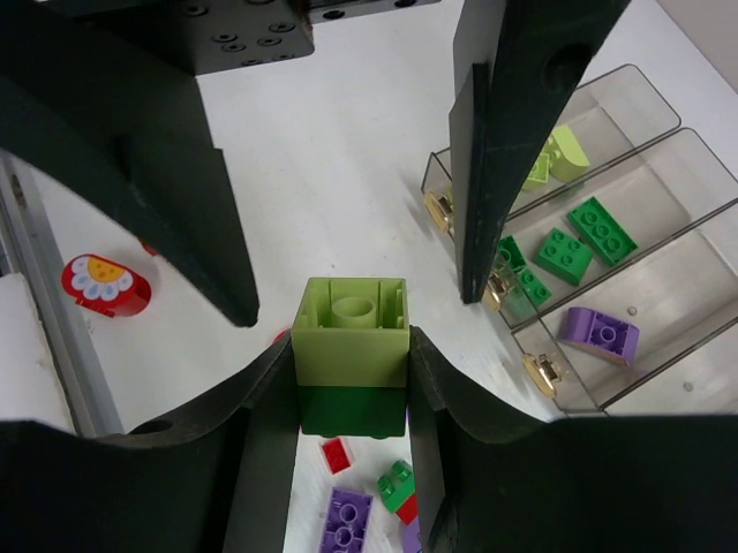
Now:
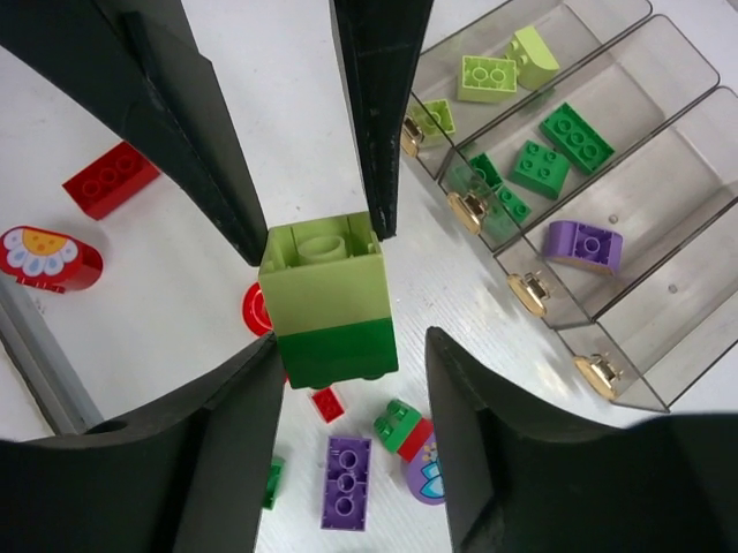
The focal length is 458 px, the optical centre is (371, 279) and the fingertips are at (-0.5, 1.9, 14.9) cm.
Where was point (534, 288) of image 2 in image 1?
[546, 370]
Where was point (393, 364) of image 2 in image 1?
[400, 430]
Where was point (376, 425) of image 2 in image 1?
[379, 483]
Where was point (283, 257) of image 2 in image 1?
[316, 312]
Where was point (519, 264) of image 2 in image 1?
[534, 344]
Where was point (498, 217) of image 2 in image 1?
[518, 297]
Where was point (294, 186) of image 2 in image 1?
[331, 245]
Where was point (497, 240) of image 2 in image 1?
[516, 318]
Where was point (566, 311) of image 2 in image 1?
[577, 396]
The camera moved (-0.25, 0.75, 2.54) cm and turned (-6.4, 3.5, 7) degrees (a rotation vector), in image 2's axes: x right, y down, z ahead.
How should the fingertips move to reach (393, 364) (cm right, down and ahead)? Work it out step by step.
In image 1: (400, 430)
Lens distortion: small
With the camera's turn undone = (400, 430) rotated by (6.4, -3.5, -7) degrees = (386, 372)
Disparity in y = 372 − 364 = 8 px, too small to triangulate
Depth ≈ 13.4 cm
Right of the camera = (x − centre x) × depth ÷ focal length = (393 − 371) × 13.4 ÷ 458 = 0.6 cm
Down from the camera = (y − centre y) × depth ÷ focal length = (364 − 279) × 13.4 ÷ 458 = 2.5 cm
Offset = (right, down, depth) − fingertips = (0.6, 2.5, 13.4) − (-0.5, 1.9, 14.9) = (1.1, 0.6, -1.5) cm
If I closed now, would that point be between the fingertips? yes
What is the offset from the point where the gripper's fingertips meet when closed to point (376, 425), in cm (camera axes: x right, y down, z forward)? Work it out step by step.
In image 1: (379, 483)
Lens distortion: small
With the camera's turn undone = (379, 483) rotated by (6.4, -3.5, -7) degrees = (372, 424)
Disparity in x = 372 − 376 = -4 px, too small to triangulate
Depth ≈ 34.2 cm
Right of the camera = (x − centre x) × depth ÷ focal length = (376 − 371) × 34.2 ÷ 458 = 0.4 cm
Down from the camera = (y − centre y) × depth ÷ focal length = (425 − 279) × 34.2 ÷ 458 = 10.9 cm
Offset = (right, down, depth) − fingertips = (0.4, 10.9, 34.2) − (-0.5, 1.9, 14.9) = (0.9, 9.0, 19.3) cm
If I closed now, would that point be between the fingertips? no
